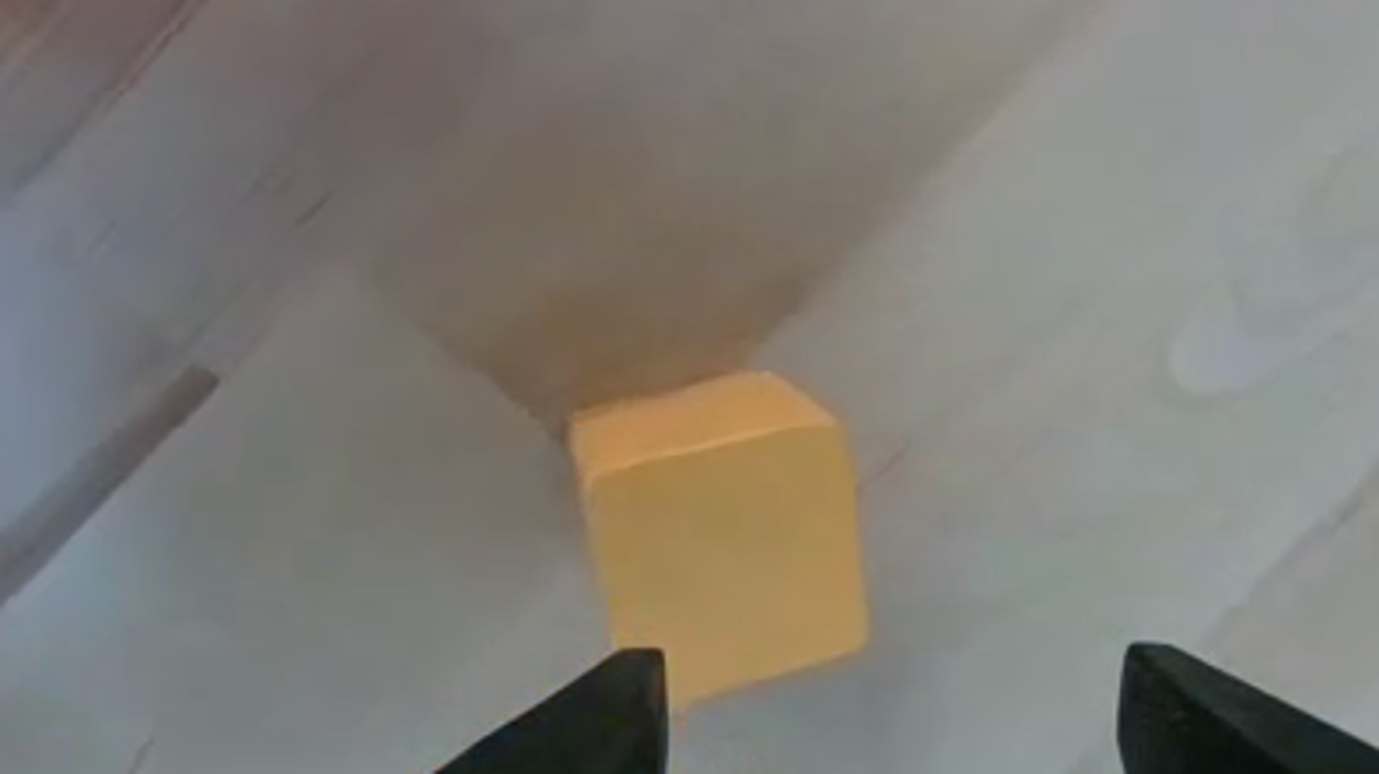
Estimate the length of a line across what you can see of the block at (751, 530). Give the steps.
Actual size ≈ 2.9 cm
Opposite edges: (595, 567), (854, 506)
Apparent size = √((854 − 595)² + (567 − 506)²) = 266 px
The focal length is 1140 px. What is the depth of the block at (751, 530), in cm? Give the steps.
Depth = focal length × actual size ÷ apparent size = 1140 × 2.9 ÷ 266 = 12.4 cm
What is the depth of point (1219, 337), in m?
0.170
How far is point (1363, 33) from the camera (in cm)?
16.1
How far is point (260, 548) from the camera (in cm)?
14.2
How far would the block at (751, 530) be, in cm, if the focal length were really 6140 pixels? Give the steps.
Depth = focal length × actual size ÷ apparent size = 6140 × 2.9 ÷ 266 = 66.9 cm
